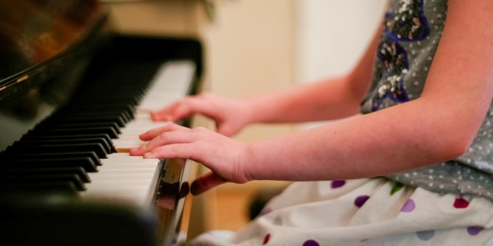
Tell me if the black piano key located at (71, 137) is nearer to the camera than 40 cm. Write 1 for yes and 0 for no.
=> 0
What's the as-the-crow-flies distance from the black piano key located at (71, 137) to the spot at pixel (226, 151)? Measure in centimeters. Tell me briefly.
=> About 17.1 cm.
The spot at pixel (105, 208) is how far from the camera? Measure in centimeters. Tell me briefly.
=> Around 52.0 cm.
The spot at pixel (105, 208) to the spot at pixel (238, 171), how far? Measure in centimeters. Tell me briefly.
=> 23.2 cm or so.
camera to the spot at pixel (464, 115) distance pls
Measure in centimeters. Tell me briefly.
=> The depth is 69.8 cm.
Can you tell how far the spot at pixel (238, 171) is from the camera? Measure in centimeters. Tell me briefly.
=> Roughly 73.5 cm from the viewpoint.
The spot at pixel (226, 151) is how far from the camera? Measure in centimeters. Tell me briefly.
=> The camera is 73.8 cm from the spot at pixel (226, 151).
